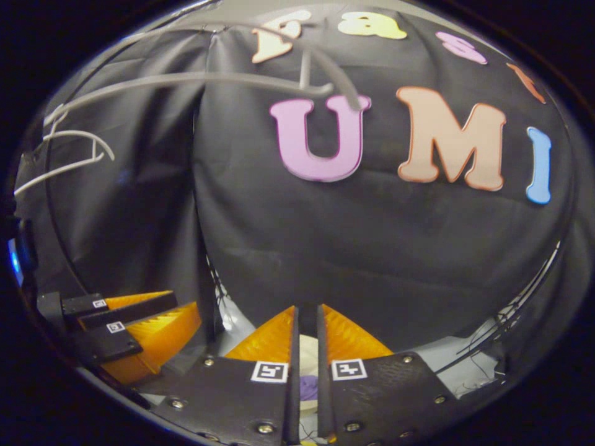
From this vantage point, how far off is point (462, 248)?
That's 42.3 centimeters.
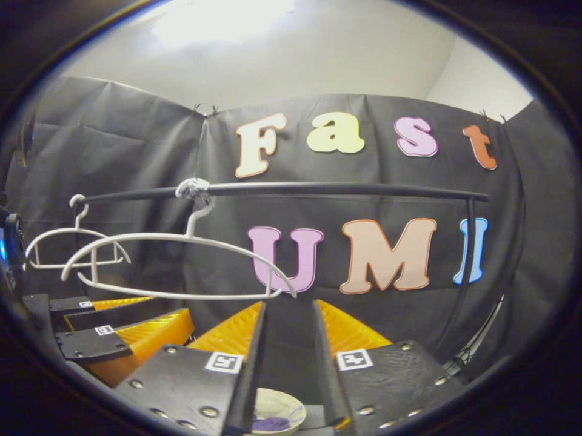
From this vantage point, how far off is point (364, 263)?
That's 60.5 centimeters.
